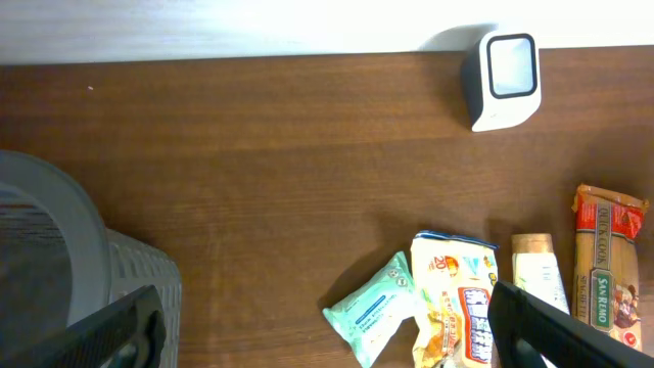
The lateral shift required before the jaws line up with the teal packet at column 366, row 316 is 47 mm right.
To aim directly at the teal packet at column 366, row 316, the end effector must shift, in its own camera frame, down.
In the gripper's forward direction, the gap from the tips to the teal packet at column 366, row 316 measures 228 mm.
